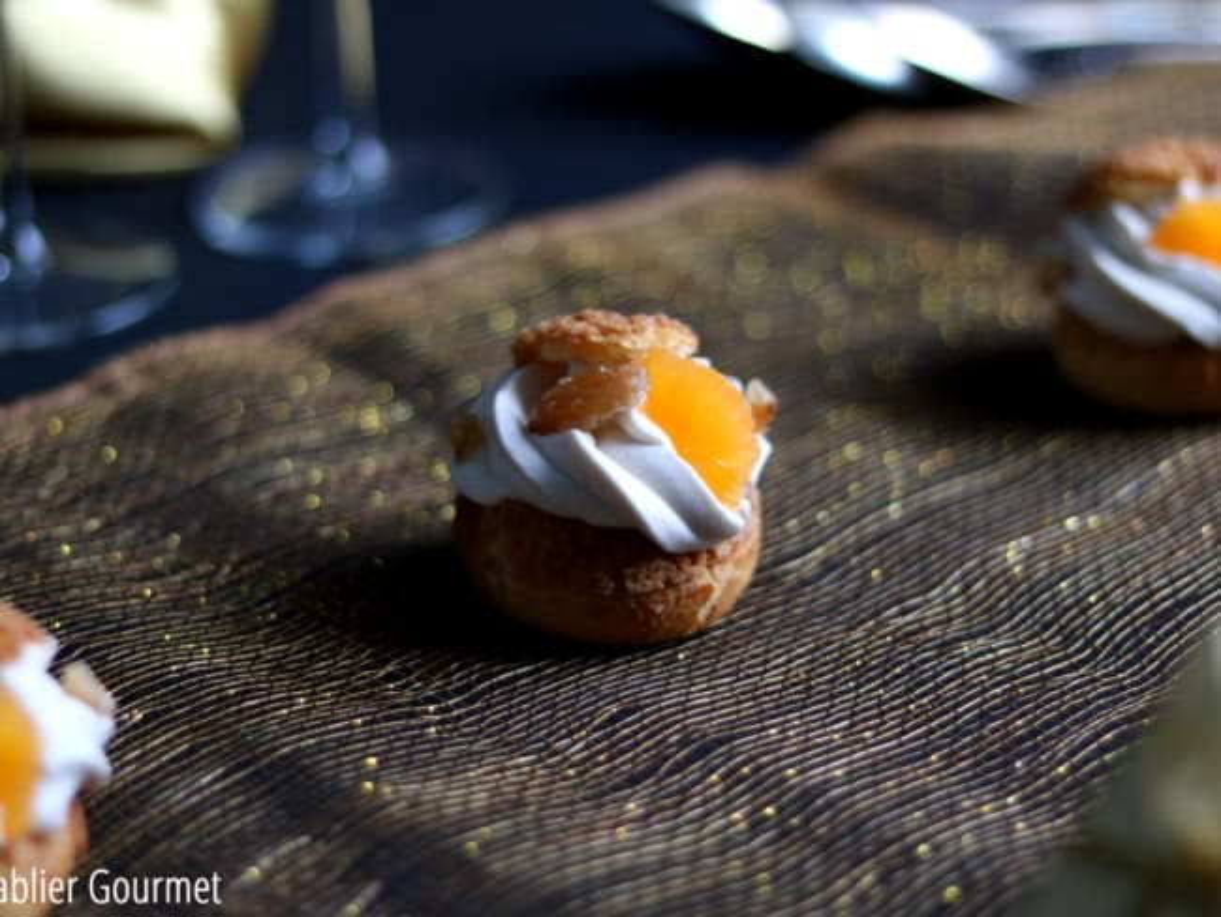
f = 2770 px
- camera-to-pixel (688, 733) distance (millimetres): 426
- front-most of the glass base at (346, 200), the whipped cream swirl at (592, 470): whipped cream swirl
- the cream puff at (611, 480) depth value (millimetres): 432
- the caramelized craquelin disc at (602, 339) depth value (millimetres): 443
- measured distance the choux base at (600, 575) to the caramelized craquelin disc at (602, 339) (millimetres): 38
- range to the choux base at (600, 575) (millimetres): 439
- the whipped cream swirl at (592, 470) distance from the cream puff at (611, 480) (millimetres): 3
